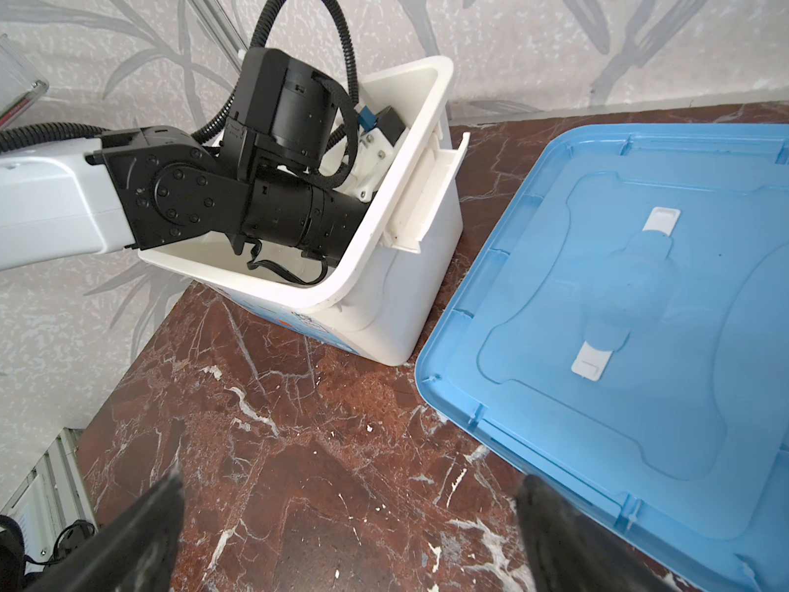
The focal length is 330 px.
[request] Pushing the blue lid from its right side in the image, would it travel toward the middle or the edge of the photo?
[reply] the middle
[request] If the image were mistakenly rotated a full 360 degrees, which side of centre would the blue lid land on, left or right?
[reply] right
